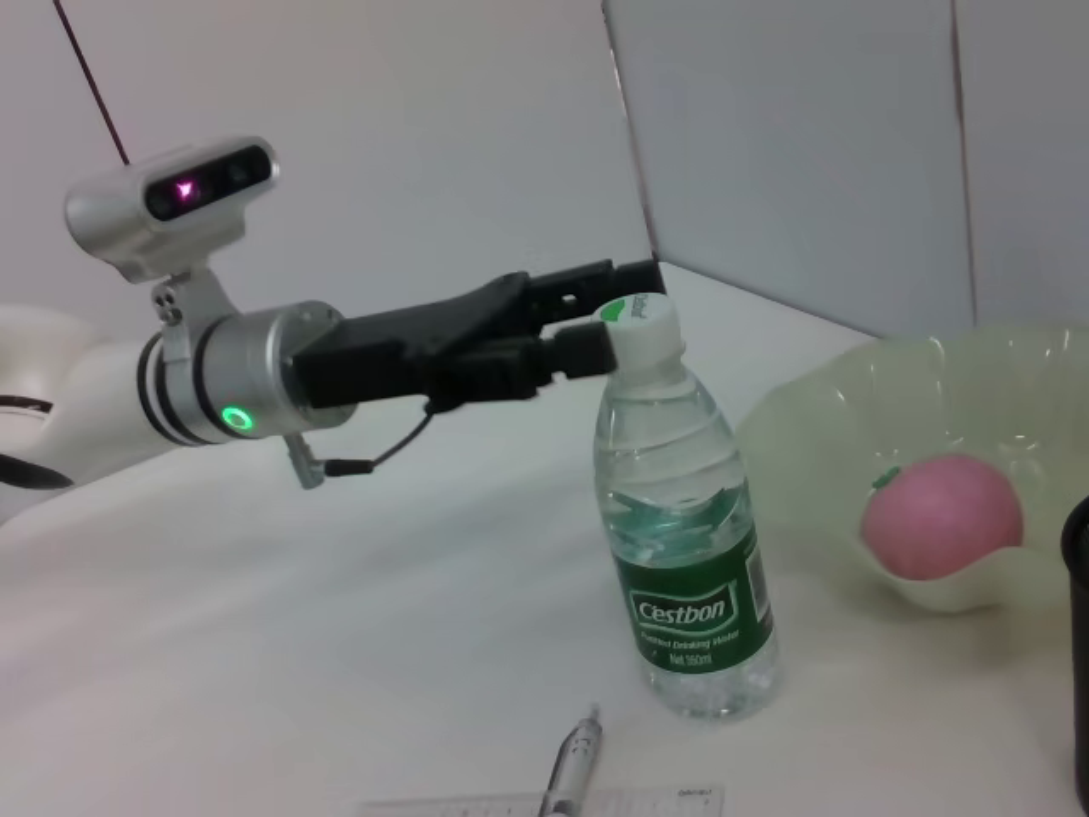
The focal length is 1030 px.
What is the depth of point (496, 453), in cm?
70.3
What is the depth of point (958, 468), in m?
0.44
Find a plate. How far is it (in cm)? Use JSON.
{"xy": [817, 409], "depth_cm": 55.4}
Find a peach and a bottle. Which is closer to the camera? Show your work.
Peach: pixel (945, 511), depth: about 43.3 cm
Bottle: pixel (689, 545), depth: about 39.1 cm
Comparison: 39.1 < 43.3
Closer: bottle
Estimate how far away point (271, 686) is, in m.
0.53
